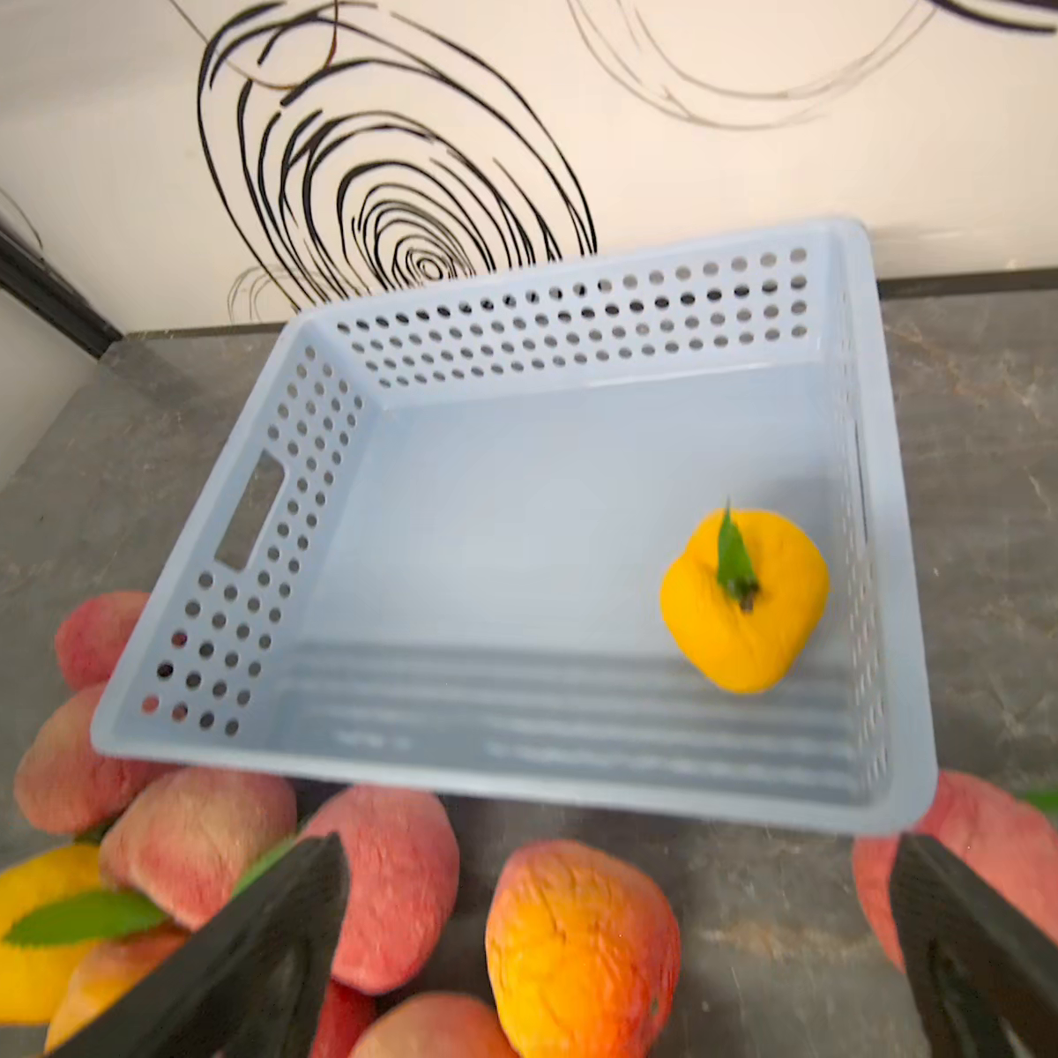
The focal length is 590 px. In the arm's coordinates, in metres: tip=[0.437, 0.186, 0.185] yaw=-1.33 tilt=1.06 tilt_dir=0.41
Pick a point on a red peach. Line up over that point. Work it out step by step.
Red peach: pixel (209, 817)
Going straight down, the gripper lands at: (747, 904)
Offset right in the picture ~ -0.213 m
Offset up in the picture ~ 0.027 m
Picture right, in the arm's axes = (cos(yaw), sin(yaw)) = (cos(-1.33), sin(-1.33)) = (0.238, -0.971)
Picture up, in the arm's axes = (-sin(yaw), cos(yaw)) = (0.971, 0.238)
Move = offset right * picture right + offset up * picture up = -0.213 * (0.238, -0.971) + 0.027 * (0.971, 0.238) = (-0.024, 0.213) m
Goal = tip + move = (0.437, 0.186) + (-0.024, 0.213) = (0.413, 0.399) m
Distance to move = sqrt((-0.024)**2 + 0.213**2) = 0.214 m
Already lined up (within 0.02 m)? 0.214 >= 0.02, so no
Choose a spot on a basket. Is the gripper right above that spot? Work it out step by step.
Basket: pixel (491, 438)
Going straight down, the gripper lands at: (747, 904)
Offset right in the picture ~ -0.138 m
Offset up in the picture ~ 0.245 m
Picture right, in the arm's axes = (cos(yaw), sin(yaw)) = (cos(-1.33), sin(-1.33)) = (0.238, -0.971)
Picture up, in the arm's axes = (-sin(yaw), cos(yaw)) = (0.971, 0.238)
Move = offset right * picture right + offset up * picture up = -0.138 * (0.238, -0.971) + 0.245 * (0.971, 0.238) = (0.205, 0.192) m
Goal = tip + move = (0.437, 0.186) + (0.205, 0.192) = (0.642, 0.378) m
Distance to move = sqrt(0.205**2 + 0.192**2) = 0.281 m
Lined up (within 0.02 m)? 0.281 >= 0.02, so no
